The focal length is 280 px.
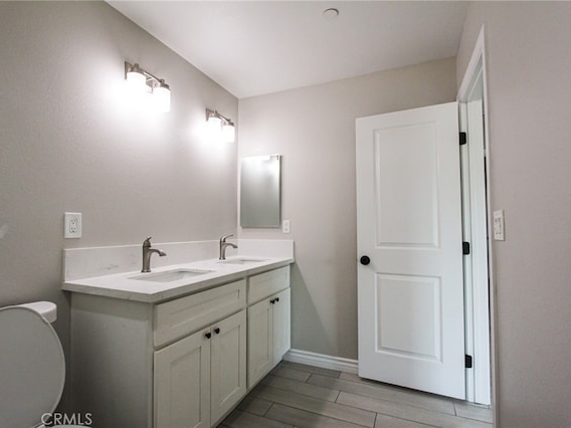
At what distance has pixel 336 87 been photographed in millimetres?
2394

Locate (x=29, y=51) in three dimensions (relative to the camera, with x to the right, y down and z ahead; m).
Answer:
(-1.13, -0.72, 1.23)

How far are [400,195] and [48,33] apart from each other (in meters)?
2.19

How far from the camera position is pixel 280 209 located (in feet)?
8.32

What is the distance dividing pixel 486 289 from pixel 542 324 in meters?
1.10

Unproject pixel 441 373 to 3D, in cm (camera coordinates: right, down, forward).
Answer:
(105, 107, 188)

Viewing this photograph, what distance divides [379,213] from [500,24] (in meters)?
1.23

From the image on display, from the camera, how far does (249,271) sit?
5.92 ft

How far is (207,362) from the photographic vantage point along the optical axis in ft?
4.67

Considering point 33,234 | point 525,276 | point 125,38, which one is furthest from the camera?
point 125,38

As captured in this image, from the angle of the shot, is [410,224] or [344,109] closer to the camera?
[410,224]

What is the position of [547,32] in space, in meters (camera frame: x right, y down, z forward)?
(0.75, -0.52, 0.80)

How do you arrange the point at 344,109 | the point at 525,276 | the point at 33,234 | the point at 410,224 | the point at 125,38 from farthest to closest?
1. the point at 344,109
2. the point at 410,224
3. the point at 125,38
4. the point at 33,234
5. the point at 525,276

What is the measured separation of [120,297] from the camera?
1178mm

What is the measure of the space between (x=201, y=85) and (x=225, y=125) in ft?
1.15

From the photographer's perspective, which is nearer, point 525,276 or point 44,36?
point 525,276

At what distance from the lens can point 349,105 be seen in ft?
7.69

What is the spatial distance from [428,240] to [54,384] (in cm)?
211

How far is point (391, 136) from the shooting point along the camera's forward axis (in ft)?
6.77

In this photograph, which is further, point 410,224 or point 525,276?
point 410,224

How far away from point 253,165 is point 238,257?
2.85 feet

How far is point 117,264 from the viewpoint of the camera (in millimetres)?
1562

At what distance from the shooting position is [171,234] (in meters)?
1.95
